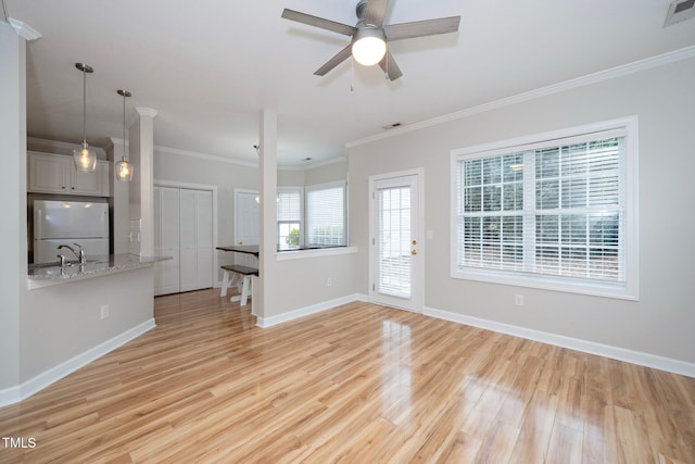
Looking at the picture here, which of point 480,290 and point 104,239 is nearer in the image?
point 480,290

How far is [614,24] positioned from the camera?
2148mm

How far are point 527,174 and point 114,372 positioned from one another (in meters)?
4.65

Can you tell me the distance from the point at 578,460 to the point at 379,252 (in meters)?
3.37

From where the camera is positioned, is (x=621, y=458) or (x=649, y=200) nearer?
(x=621, y=458)

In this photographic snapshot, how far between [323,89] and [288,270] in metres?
2.31

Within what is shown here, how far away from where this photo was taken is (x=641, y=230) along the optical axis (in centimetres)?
266

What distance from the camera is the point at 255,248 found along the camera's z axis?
17.2 feet

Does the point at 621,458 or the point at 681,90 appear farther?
the point at 681,90

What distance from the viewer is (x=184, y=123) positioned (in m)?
4.16

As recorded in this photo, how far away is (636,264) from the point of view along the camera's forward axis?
2.67 metres

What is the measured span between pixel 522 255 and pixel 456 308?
106cm

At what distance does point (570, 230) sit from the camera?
10.0 ft

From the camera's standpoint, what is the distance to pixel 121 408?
2016 mm

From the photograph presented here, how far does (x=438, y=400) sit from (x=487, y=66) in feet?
9.67

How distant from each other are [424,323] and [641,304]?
2125mm

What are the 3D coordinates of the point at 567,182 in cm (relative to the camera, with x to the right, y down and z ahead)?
(237, -54, 307)

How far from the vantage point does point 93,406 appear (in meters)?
2.03

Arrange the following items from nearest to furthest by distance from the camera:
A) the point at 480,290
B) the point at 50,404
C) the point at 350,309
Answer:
the point at 50,404 → the point at 480,290 → the point at 350,309

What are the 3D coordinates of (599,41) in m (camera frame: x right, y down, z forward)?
(2.08, -1.56, 2.34)

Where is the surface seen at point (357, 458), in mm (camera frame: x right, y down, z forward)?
(58, 1259, 1588)

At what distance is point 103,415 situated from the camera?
1933 millimetres

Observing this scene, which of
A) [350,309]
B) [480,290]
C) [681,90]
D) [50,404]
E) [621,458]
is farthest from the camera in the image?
[350,309]
